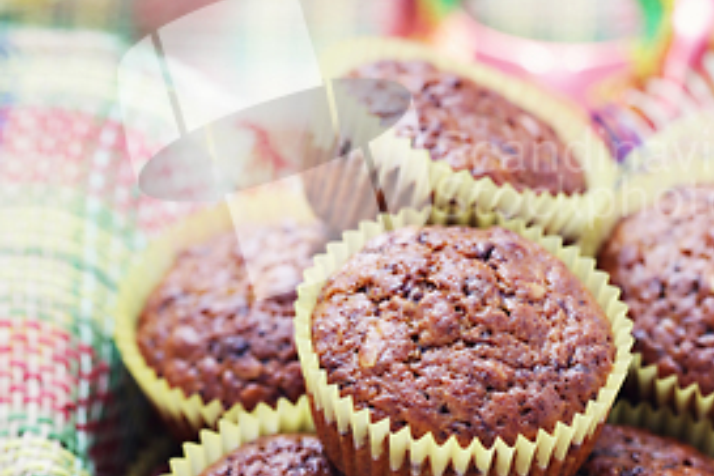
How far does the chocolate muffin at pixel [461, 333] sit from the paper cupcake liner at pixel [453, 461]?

Approximately 28 millimetres.

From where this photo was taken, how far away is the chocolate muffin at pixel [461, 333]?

Approximately 391 millimetres.

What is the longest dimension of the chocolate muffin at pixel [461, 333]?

Approximately 65 millimetres.

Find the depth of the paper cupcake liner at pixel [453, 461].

Approximately 379 millimetres.

